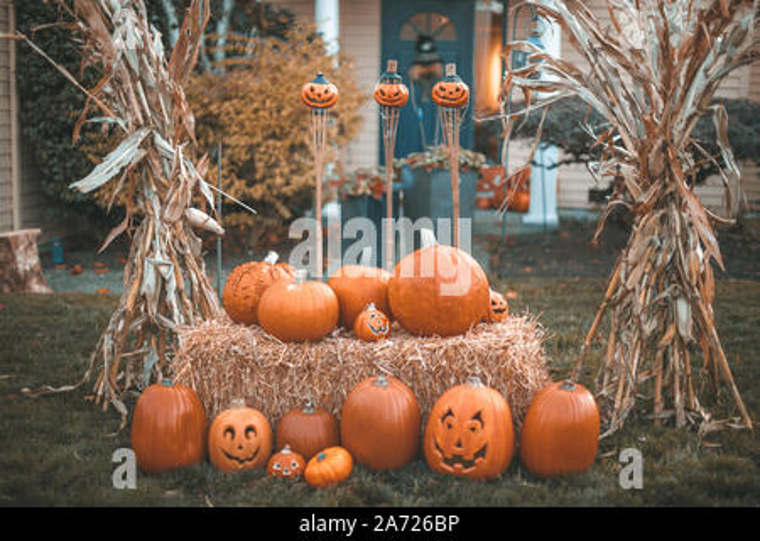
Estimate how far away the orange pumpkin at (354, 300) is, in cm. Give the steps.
Opposite edges: (351, 264), (351, 329)
Actual span ~ 29.4 cm
Span in pixels = 329 - 264 = 65 px
Focal length ~ 730 px
Distance = focal length * actual span / span in pixels = 730 * 29.4 / 65 = 330.2 cm
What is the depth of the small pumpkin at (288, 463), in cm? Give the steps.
Opposite edges: (267, 464), (305, 463)
Actual span ~ 15.0 cm
Span in pixels = sqrt((305 - 267)**2 + (464 - 463)**2) = 38 px
Distance = focal length * actual span / span in pixels = 730 * 15.0 / 38 = 288.2 cm
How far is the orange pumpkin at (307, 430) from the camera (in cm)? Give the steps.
Opposite edges: (275, 432), (338, 431)
Actual span ~ 25.8 cm
Span in pixels = sqrt((338 - 275)**2 + (432 - 431)**2) = 63 px
Distance = focal length * actual span / span in pixels = 730 * 25.8 / 63 = 299.0 cm
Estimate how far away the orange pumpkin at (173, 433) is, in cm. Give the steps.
Opposite edges: (162, 383), (162, 471)
Actual span ~ 35.5 cm
Span in pixels = 471 - 383 = 88 px
Distance = focal length * actual span / span in pixels = 730 * 35.5 / 88 = 294.5 cm
